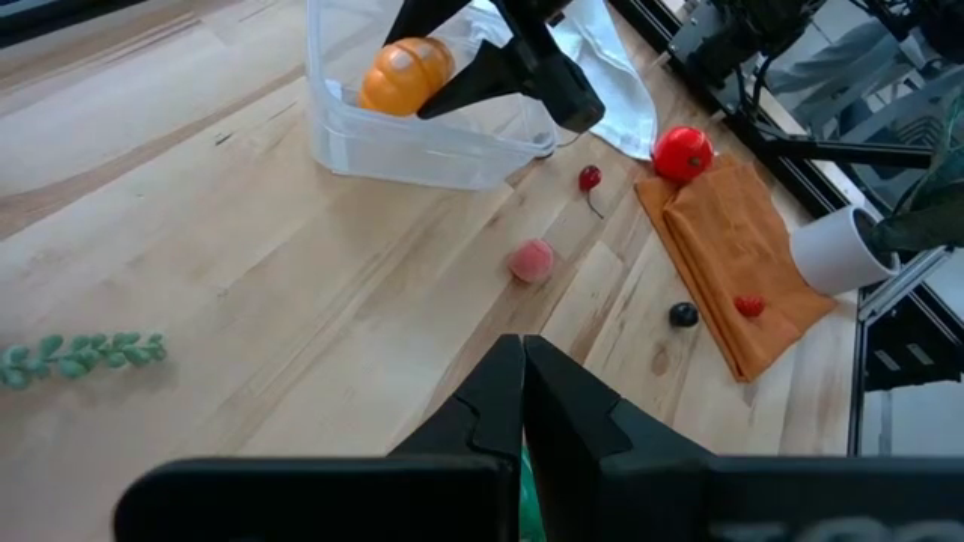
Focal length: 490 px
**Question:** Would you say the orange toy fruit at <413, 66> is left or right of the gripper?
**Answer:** Left

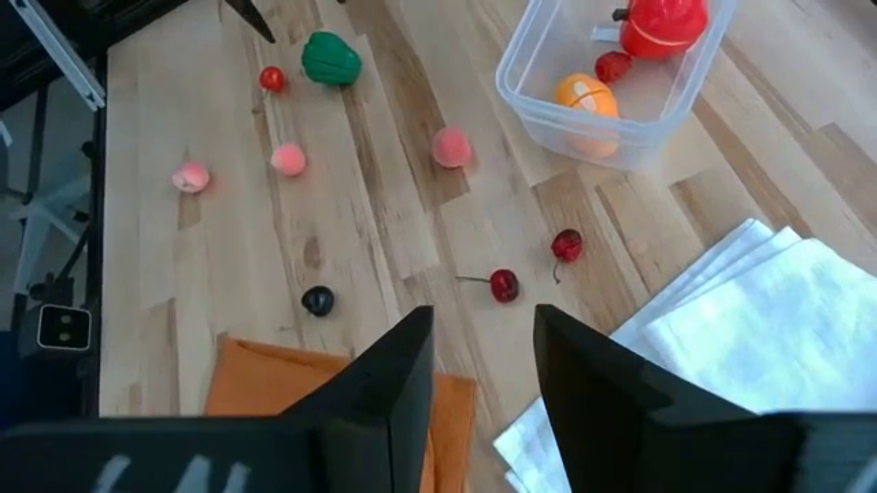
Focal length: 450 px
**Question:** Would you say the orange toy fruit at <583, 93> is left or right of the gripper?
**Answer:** Right

